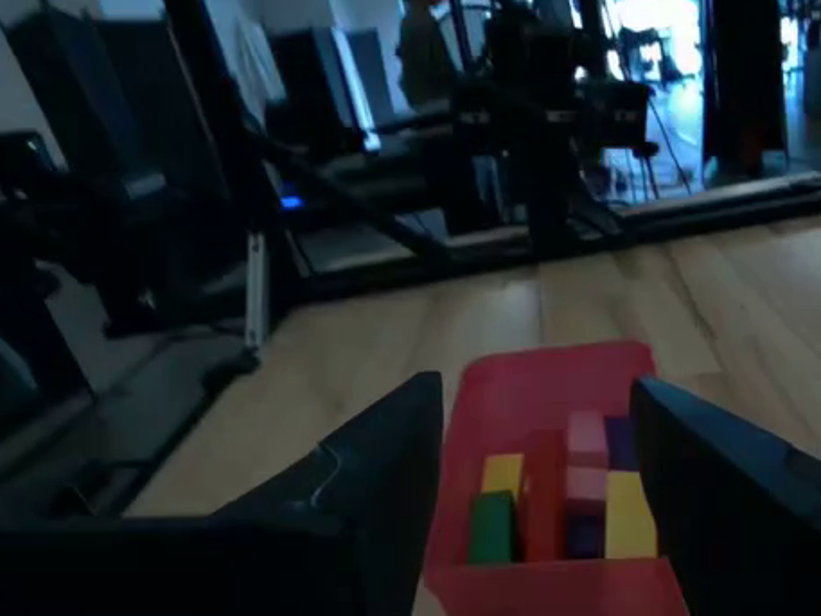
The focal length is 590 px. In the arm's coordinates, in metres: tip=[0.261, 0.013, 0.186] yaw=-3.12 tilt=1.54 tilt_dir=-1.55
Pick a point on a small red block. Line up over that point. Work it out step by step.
Small red block: pixel (586, 480)
Where the gripper would land: below the image
Gap right in the image ≈ 0.011 m
Gap up in the image ≈ 0.172 m
Image right, in the arm's axes = (cos(yaw), sin(yaw)) = (cos(-3.12), sin(-3.12)) = (-1.000, -0.022)
Image up, in the arm's axes = (-sin(yaw), cos(yaw)) = (0.022, -1.000)
Move = gap right × image right + gap up × image up = 0.011 × (-1.000, -0.022) + 0.172 × (0.022, -1.000) = (-0.007, -0.172) m
Goal = tip + move = (0.261, 0.013) + (-0.007, -0.172) = (0.254, -0.159) m
Distance to move = √((-0.007)² + (-0.172)²) = 0.172 m
Already lined up (within 0.02 m)? 0.172 ≥ 0.02, so no
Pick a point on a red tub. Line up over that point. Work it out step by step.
Red tub: pixel (523, 388)
Where the gripper would land: below the image
Gap right in the image ≈ -0.017 m
Gap up in the image ≈ 0.262 m
Image right, in the arm's axes = (cos(yaw), sin(yaw)) = (cos(-3.12), sin(-3.12)) = (-1.000, -0.022)
Image up, in the arm's axes = (-sin(yaw), cos(yaw)) = (0.022, -1.000)
Move = gap right × image right + gap up × image up = -0.017 × (-1.000, -0.022) + 0.262 × (0.022, -1.000) = (0.023, -0.262) m
Goal = tip + move = (0.261, 0.013) + (0.023, -0.262) = (0.284, -0.249) m
Distance to move = √(0.023² + (-0.262)²) = 0.263 m
Already lined up (within 0.02 m)? 0.263 ≥ 0.02, so no
